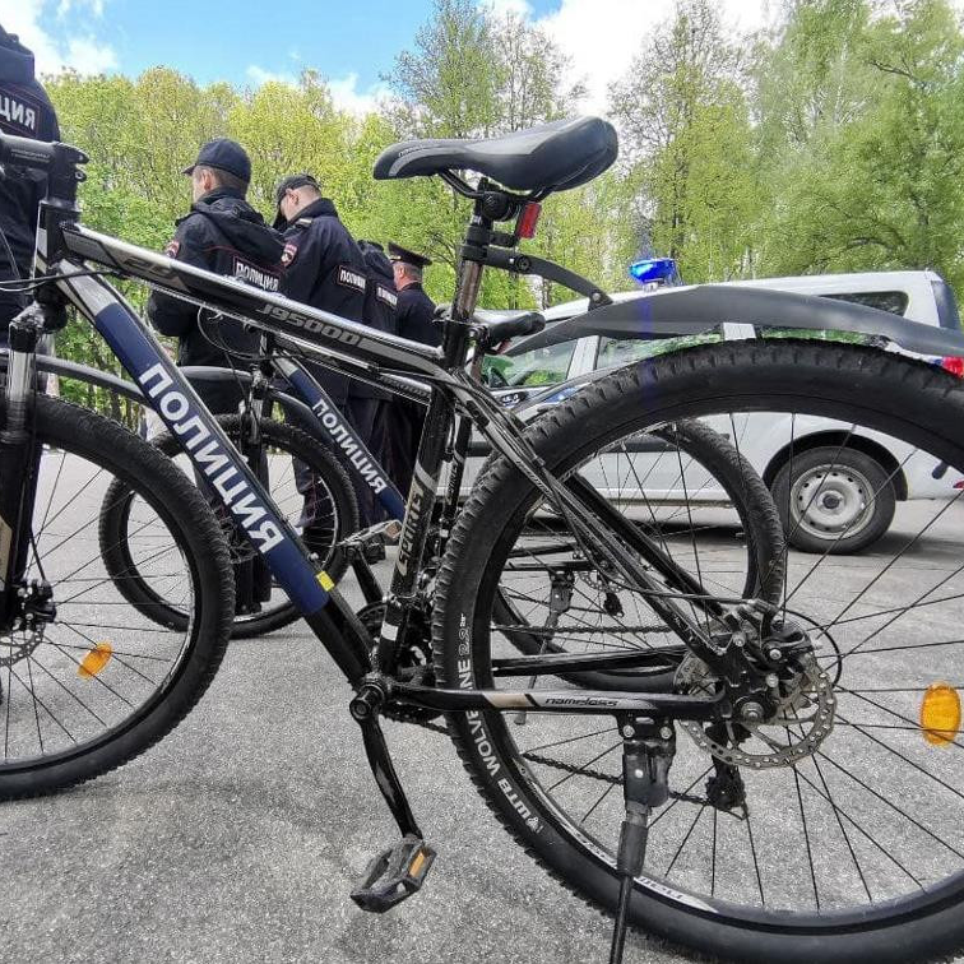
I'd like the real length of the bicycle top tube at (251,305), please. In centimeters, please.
Physically, the bicycle top tube at (251,305) is about 55.2 cm in length.
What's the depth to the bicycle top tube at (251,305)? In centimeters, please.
From where the picture was taken, the bicycle top tube at (251,305) is about 111.2 cm away.
